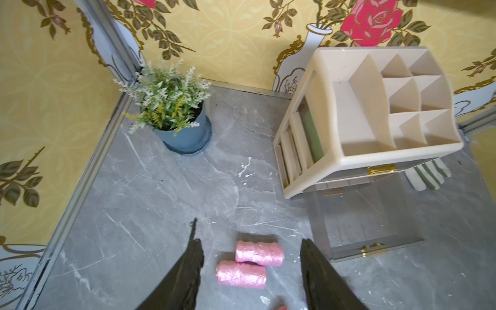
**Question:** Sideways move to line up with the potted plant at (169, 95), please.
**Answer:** Left 5.8 inches.

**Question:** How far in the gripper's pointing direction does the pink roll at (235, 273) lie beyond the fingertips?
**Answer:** 5.6 inches.

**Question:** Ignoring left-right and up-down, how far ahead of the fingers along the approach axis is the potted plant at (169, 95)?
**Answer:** 10.4 inches.

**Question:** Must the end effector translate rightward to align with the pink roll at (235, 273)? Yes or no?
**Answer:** No.

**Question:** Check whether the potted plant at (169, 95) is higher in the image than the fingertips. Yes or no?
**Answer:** Yes.

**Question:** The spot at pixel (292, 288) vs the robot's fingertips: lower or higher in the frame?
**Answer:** Lower.

